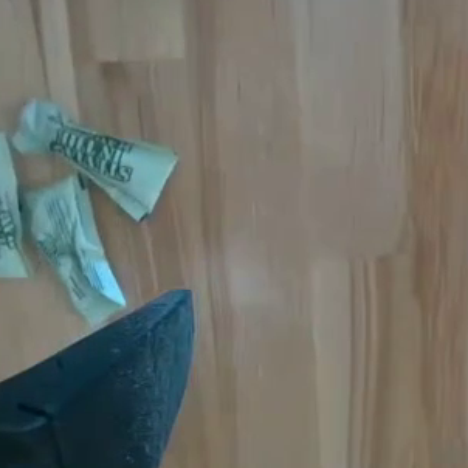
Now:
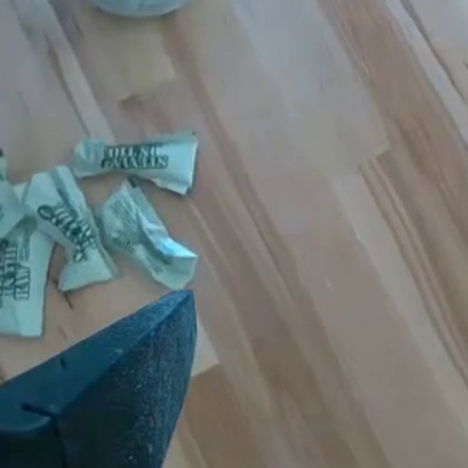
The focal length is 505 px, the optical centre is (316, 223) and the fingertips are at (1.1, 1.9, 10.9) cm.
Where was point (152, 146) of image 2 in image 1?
[119, 149]
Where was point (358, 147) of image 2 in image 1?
[361, 238]
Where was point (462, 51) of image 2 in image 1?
out of view
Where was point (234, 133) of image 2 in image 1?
[225, 161]
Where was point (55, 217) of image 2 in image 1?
out of view
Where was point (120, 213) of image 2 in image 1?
[55, 214]
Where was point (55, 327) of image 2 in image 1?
out of view
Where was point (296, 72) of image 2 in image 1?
[333, 113]
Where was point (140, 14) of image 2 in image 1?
out of view
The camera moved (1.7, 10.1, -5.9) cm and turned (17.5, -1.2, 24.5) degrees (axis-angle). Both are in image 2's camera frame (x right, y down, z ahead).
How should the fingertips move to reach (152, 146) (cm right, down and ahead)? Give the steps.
Match in image 1: (119, 149)
Lens distortion: small
Corrected for the turn = (119, 149) rotated by (-17.5, 1.2, -24.5) degrees = (146, 388)
Shift in y = 388 - 146 = 242 px
Pixels from centre = 388 - 223 = 165 px
Depth = (focal length · move down - pixels from centre · move ahead) / shift = (505 · 10.1 - 165 · (-5.9)) / 242 = (5100.5 - (-973.5)) / 242 = 6074 / 242 = 25.1 cm
Right of the camera = (x - centre x) · depth / focal length = (152 - 316) · 25.1 / 505 = -8.2 cm
Down from the camera = (y - centre y) · depth / focal length = (146 - 223) · 25.1 / 505 = -3.8 cm
From the fingertips = (right, down, depth) - fingertips = (-8.2, -3.8, 25.1) - (1.1, 1.9, 10.9) = (-9.3, -5.7, 14.2) cm
Between the fingers? no
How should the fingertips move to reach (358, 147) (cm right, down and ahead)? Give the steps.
Match in image 1: (361, 238)
Lens distortion: small
Corrected for the turn = (361, 238) rotated by (-17.5, 1.2, -24.5) degrees = (410, 370)
Shift in y = 370 - 147 = 223 px
Pixels from centre = 370 - 223 = 147 px
Depth = (focal length · move down - pixels from centre · move ahead) / shift = (505 · 10.1 - 147 · (-5.9)) / 223 = (5100.5 - (-867.3)) / 223 = 5967.8 / 223 = 26.8 cm
Right of the camera = (x - centre x) · depth / focal length = (358 - 316) · 26.8 / 505 = 2.2 cm
Down from the camera = (y - centre y) · depth / focal length = (147 - 223) · 26.8 / 505 = -4.0 cm
From the fingertips = (right, down, depth) - fingertips = (2.2, -4.0, 26.8) - (1.1, 1.9, 10.9) = (1.1, -5.9, 15.9) cm
Between the fingers? no
